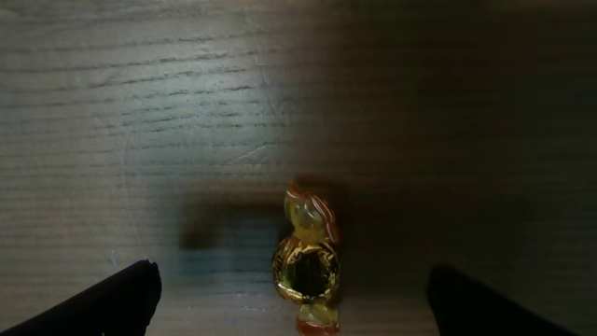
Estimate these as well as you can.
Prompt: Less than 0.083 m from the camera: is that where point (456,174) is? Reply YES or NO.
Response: NO

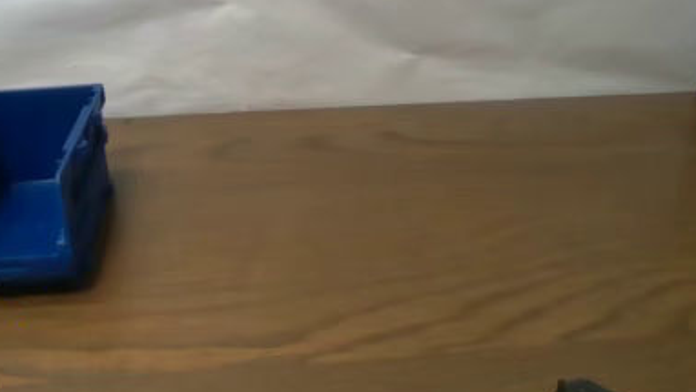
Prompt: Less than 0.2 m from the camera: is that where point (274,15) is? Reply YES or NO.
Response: NO

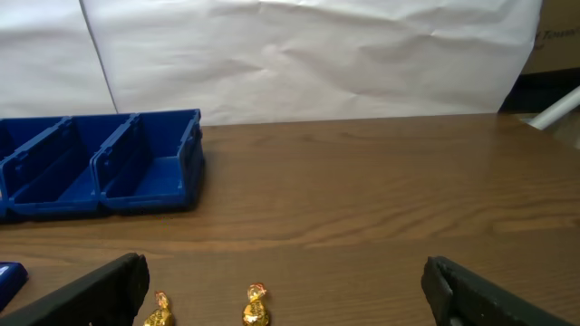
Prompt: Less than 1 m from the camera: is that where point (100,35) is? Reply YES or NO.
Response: YES

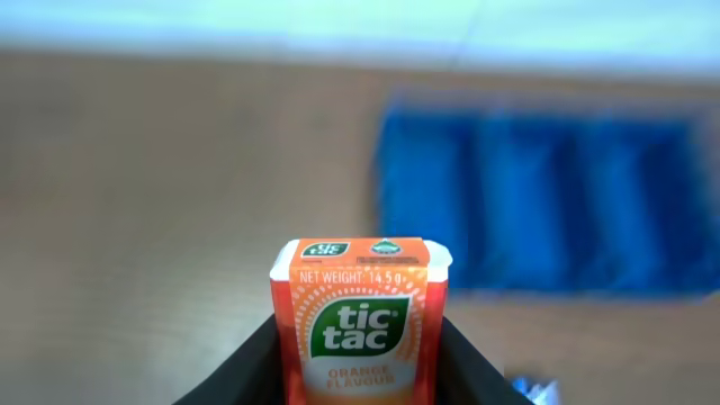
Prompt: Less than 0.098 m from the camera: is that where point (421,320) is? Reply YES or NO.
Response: YES

